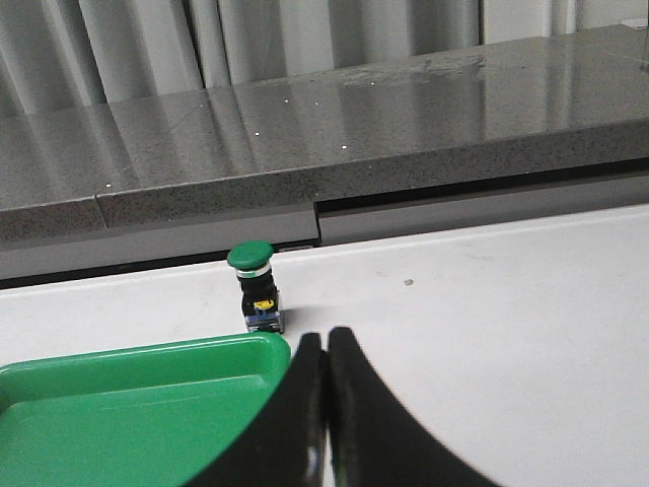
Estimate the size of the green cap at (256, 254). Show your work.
Physical size: about 3.7 cm
Edge pixels: (227, 258), (273, 252)
Apparent size = sqrt((273 - 227)^2 + (258 - 252)^2) = 46 px
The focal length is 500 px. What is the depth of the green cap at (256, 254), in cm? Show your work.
Distance = focal length * physical size / apparent size = 500 * 3.7 / 46 = 40.2 cm
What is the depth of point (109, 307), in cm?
51.8
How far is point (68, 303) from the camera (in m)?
0.54
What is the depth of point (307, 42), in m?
1.09
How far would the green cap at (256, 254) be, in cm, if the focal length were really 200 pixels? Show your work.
Distance = focal length * physical size / apparent size = 200 * 3.7 / 46 = 16.1 cm
